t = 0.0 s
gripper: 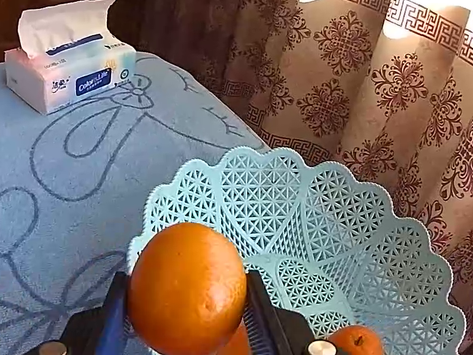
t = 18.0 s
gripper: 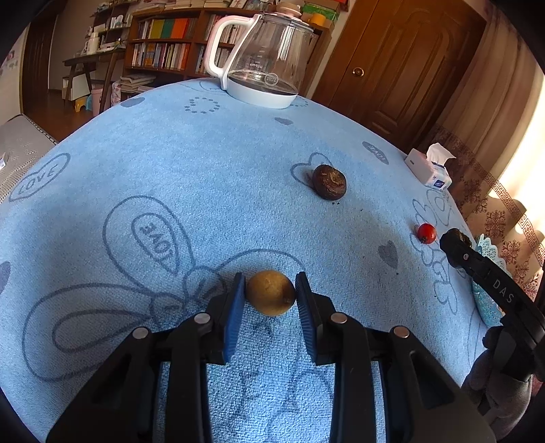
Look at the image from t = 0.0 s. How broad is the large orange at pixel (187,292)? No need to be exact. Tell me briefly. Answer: The physical width of the large orange at pixel (187,292) comes out to 0.04 metres.
